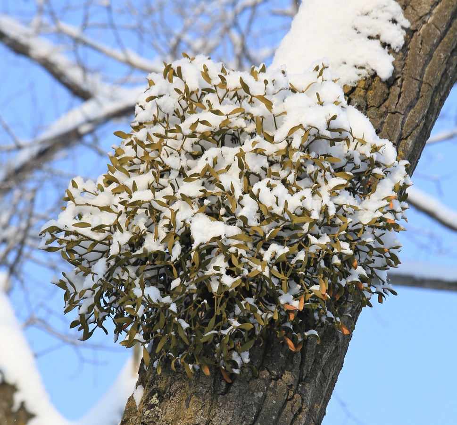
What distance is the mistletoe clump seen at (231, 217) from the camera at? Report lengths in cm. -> Roughly 103.8 centimetres
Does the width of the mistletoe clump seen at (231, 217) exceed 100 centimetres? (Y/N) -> N
